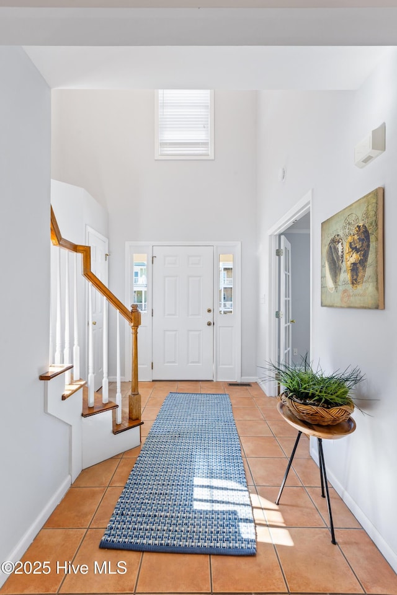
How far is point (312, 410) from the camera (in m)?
1.513
